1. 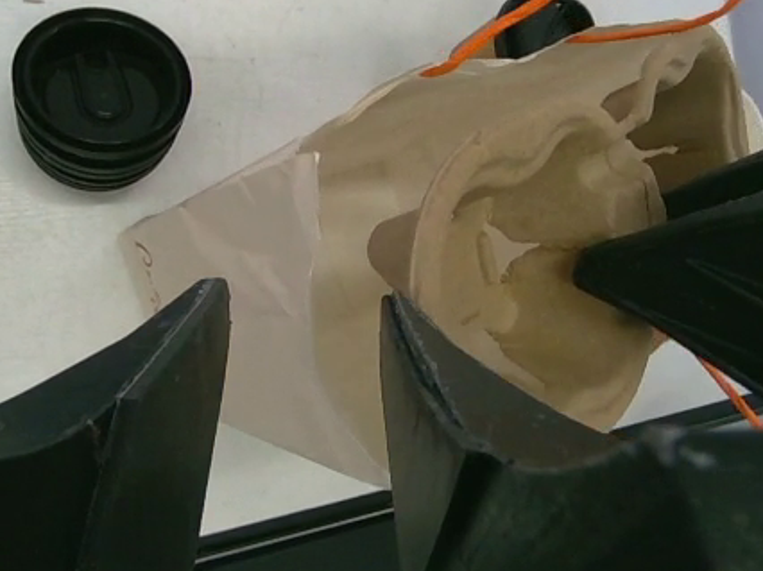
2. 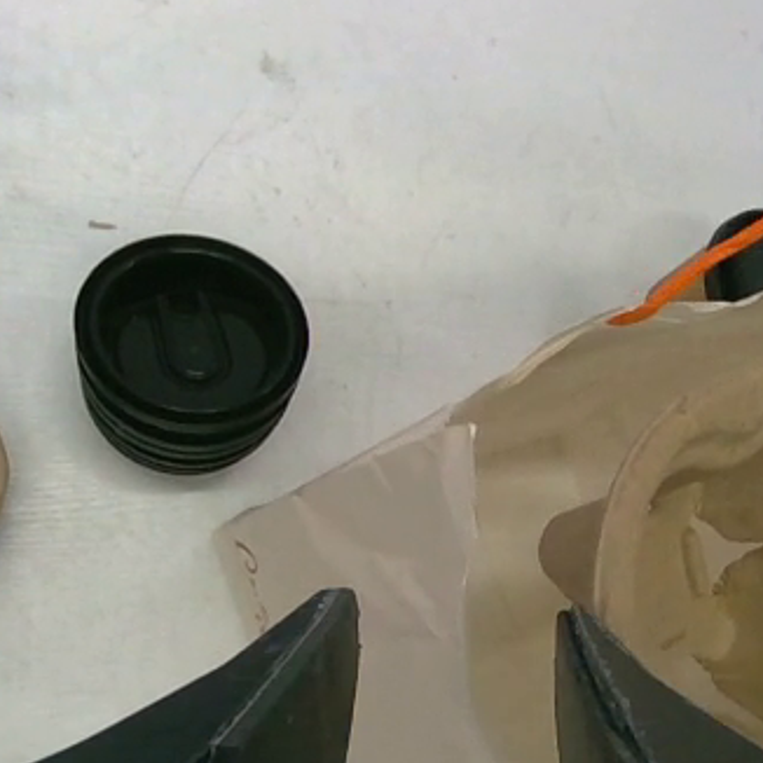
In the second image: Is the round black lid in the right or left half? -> Left.
